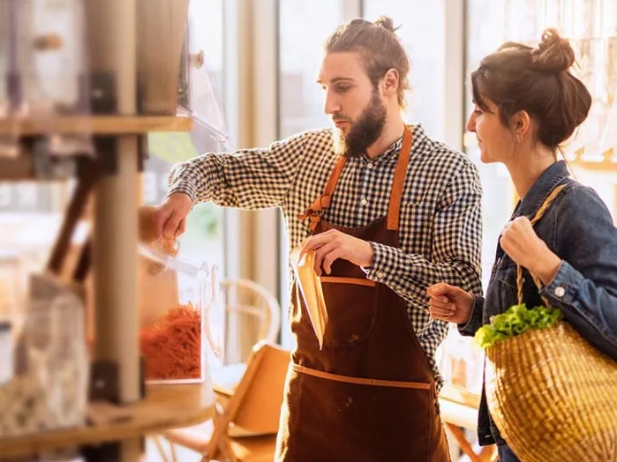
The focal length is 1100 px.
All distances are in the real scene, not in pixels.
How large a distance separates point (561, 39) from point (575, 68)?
25 centimetres

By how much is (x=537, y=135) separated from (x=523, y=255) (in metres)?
0.35

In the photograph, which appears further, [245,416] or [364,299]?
[245,416]

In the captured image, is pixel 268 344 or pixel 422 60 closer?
pixel 268 344

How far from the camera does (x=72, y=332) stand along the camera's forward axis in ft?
4.89

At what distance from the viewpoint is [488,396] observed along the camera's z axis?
7.09ft

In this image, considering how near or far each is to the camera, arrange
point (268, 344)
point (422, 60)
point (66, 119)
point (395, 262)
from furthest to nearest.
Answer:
point (422, 60)
point (268, 344)
point (395, 262)
point (66, 119)

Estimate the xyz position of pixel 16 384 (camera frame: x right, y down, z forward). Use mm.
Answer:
(-369, 195, 1437)

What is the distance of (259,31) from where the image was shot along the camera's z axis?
5847mm

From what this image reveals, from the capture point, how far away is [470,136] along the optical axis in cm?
411

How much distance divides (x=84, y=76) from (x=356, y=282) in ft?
4.30

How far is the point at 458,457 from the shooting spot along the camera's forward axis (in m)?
4.79

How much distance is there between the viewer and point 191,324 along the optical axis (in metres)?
1.89

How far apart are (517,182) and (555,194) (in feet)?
0.57

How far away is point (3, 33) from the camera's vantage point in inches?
55.2

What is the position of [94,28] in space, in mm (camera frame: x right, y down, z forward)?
(-302, -288, 1584)

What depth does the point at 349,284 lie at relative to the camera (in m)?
2.70

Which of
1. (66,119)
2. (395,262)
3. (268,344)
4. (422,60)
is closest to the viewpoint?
(66,119)

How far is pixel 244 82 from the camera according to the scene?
19.3 feet

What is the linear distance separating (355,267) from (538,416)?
35.1 inches

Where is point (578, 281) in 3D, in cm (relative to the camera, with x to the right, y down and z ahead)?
(49, 9, 199)

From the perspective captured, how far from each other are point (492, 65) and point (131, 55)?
962mm

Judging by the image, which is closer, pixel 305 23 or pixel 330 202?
pixel 330 202
